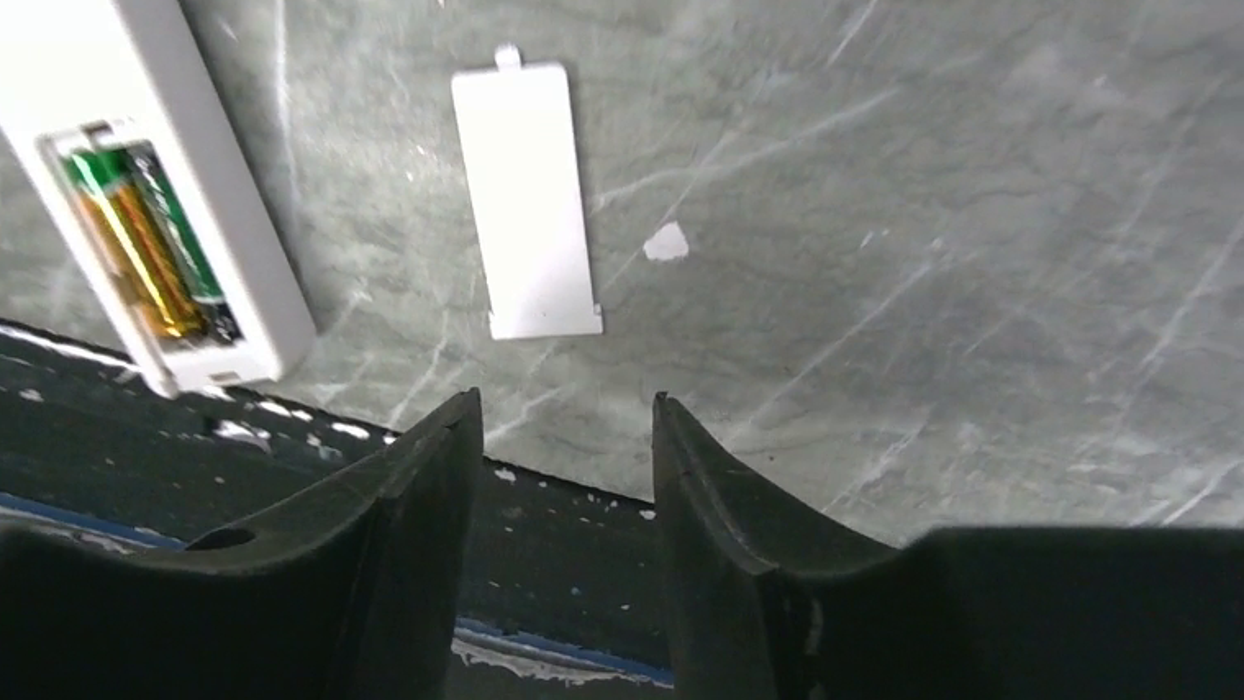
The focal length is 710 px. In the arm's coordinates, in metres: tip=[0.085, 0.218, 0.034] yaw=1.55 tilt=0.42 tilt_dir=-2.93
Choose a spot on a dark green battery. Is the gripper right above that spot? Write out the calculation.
Dark green battery: pixel (141, 159)
Where the gripper would land: (580, 345)
Offset right in the picture: about -0.084 m
Offset up in the picture: about 0.049 m
Picture right, in the arm's axes = (cos(yaw), sin(yaw)) = (cos(1.55), sin(1.55)) = (0.021, 1.000)
Picture up, in the arm's axes = (-sin(yaw), cos(yaw)) = (-1.000, 0.021)
Move = offset right * picture right + offset up * picture up = -0.084 * (0.021, 1.000) + 0.049 * (-1.000, 0.021) = (-0.051, -0.083) m
New position = tip + move = (0.085, 0.218) + (-0.051, -0.083) = (0.034, 0.135) m
Distance to move = sqrt((-0.051)^2 + (-0.083)^2) = 0.097 m
Lined up (within 0.02 m)? 0.097 >= 0.02, so no
